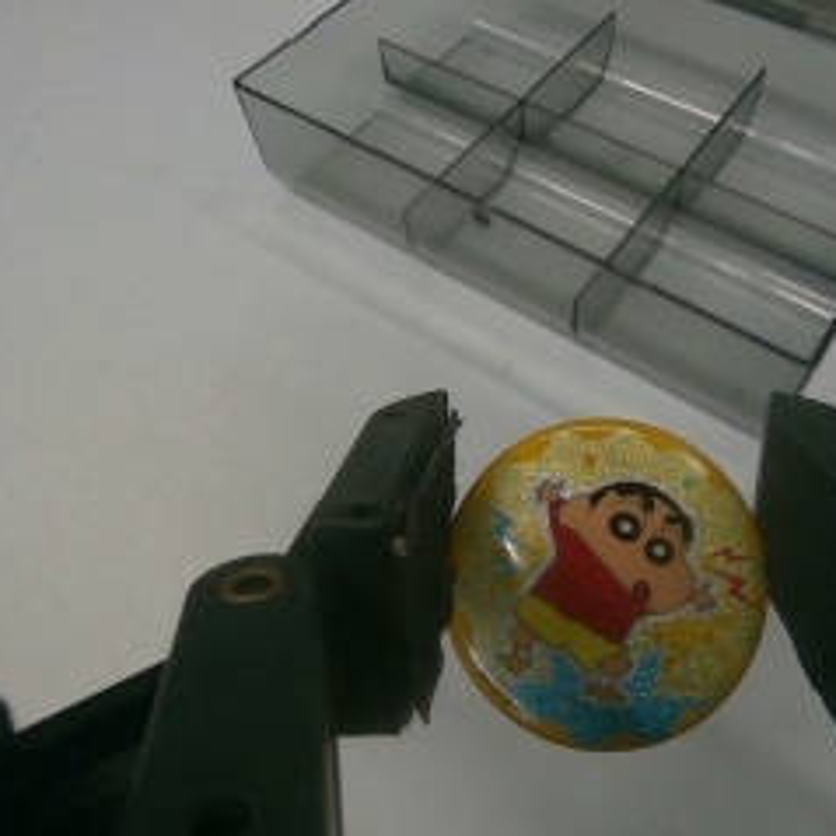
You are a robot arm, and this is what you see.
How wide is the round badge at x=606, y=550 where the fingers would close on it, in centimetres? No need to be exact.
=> It's about 4 cm across.
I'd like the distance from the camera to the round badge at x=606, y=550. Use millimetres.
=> Its depth is about 86 mm.
